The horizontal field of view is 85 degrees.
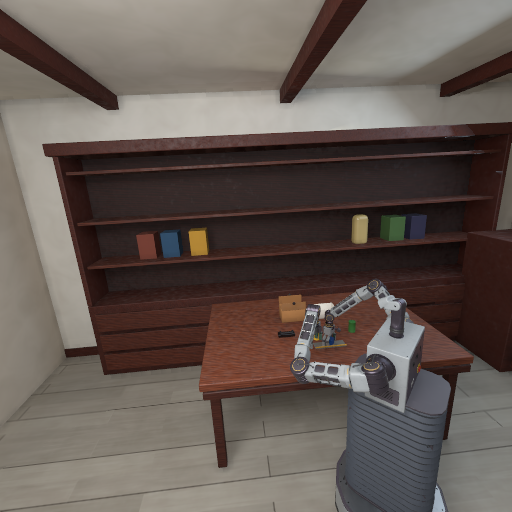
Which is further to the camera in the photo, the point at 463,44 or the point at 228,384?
the point at 463,44

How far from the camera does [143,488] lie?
6.349 ft

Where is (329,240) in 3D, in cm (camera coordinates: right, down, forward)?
(89.7, -18.9, 336.3)

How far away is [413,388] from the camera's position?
1.368m

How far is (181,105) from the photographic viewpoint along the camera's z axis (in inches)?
113.68

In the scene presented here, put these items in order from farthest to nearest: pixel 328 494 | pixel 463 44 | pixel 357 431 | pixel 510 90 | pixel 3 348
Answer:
pixel 510 90, pixel 3 348, pixel 463 44, pixel 328 494, pixel 357 431

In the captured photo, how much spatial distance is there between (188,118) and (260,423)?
305.8 centimetres

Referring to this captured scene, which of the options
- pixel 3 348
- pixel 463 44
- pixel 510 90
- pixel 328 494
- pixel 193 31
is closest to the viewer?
pixel 193 31

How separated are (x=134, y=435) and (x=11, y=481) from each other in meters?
0.841

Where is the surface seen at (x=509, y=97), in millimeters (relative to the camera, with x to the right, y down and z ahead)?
(2887, -1805, 3140)

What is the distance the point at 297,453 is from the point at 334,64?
3173mm

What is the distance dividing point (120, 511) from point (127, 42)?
3.065 meters

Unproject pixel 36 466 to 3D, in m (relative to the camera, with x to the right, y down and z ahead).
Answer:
(-1.699, 1.630, 2.134)

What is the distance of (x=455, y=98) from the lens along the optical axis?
10.152ft

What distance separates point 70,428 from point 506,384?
4.097 m

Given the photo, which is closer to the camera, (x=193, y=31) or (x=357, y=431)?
(x=357, y=431)

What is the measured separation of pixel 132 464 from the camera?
6.913ft

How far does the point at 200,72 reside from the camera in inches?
92.48

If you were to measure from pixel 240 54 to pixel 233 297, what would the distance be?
2.182m

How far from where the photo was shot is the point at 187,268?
3.308 m

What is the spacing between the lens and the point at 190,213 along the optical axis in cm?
300.9

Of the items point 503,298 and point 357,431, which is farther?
point 503,298

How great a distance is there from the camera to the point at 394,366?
1252 mm
